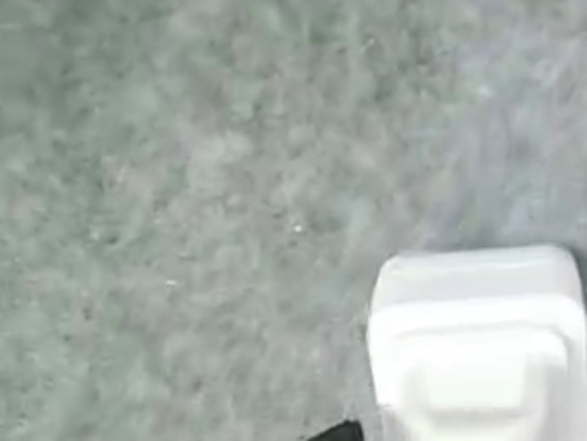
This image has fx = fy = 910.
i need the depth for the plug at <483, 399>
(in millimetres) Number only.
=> 120
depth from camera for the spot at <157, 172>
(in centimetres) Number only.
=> 14.5
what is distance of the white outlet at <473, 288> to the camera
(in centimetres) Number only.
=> 12.5
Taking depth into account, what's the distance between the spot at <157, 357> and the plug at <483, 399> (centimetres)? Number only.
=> 6.1
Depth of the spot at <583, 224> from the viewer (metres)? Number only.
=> 0.141
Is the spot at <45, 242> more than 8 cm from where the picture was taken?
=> Yes.
